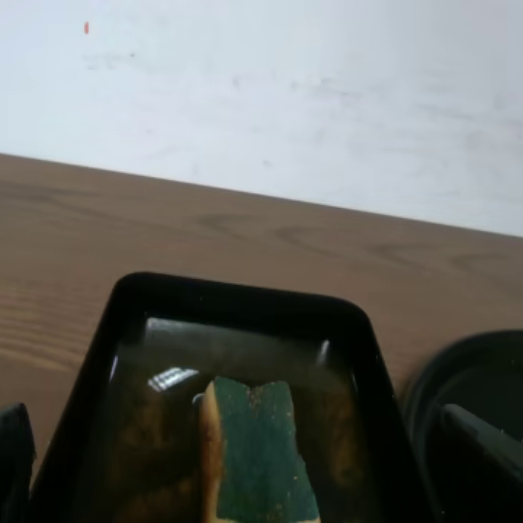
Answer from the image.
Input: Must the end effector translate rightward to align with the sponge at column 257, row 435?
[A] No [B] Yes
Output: B
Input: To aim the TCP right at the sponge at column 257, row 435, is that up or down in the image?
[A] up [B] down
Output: B
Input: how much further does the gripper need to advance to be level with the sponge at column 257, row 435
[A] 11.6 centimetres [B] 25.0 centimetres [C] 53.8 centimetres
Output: A
